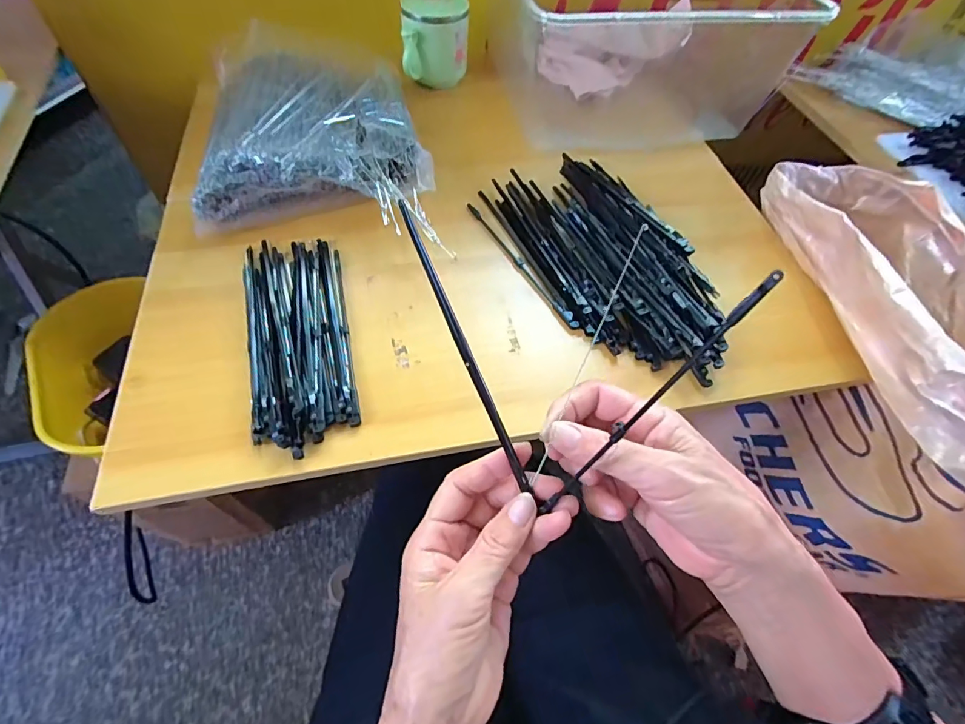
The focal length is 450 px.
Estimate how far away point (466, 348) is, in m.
0.241
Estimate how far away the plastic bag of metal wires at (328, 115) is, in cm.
45.8
